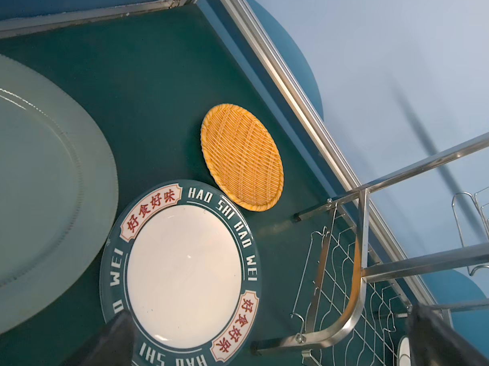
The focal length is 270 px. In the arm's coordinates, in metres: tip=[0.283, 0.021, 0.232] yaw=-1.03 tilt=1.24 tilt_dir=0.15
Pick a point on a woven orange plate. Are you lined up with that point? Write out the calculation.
Woven orange plate: at (242, 155)
Going straight down, the gripper lands at: (68, 332)
Error right in the image ~ 0.162 m
Error up in the image ~ 0.236 m
Image right, in the arm's axes = (cos(yaw), sin(yaw)) = (cos(-1.03), sin(-1.03)) = (0.515, -0.857)
Image up, in the arm's axes = (-sin(yaw), cos(yaw)) = (0.857, 0.515)
Move = error right * image right + error up * image up = 0.162 * (0.515, -0.857) + 0.236 * (0.857, 0.515) = (0.286, -0.017) m
Target = tip + move = (0.283, 0.021) + (0.286, -0.017) = (0.569, 0.004) m
Distance to move = sqrt(0.286**2 + (-0.017)**2) = 0.287 m
Lined up (within 0.02 m)? 0.287 >= 0.02, so no
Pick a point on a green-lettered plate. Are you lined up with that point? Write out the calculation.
Green-lettered plate: at (182, 273)
Going straight down, the gripper lands at: (68, 332)
Error right in the image ~ 0.089 m
Error up in the image ~ 0.054 m
Image right, in the arm's axes = (cos(yaw), sin(yaw)) = (cos(-1.03), sin(-1.03)) = (0.515, -0.857)
Image up, in the arm's axes = (-sin(yaw), cos(yaw)) = (0.857, 0.515)
Move = error right * image right + error up * image up = 0.089 * (0.515, -0.857) + 0.054 * (0.857, 0.515) = (0.092, -0.048) m
Target = tip + move = (0.283, 0.021) + (0.092, -0.048) = (0.375, -0.027) m
Distance to move = sqrt(0.092**2 + (-0.048)**2) = 0.104 m
Lined up (within 0.02 m)? 0.104 >= 0.02, so no
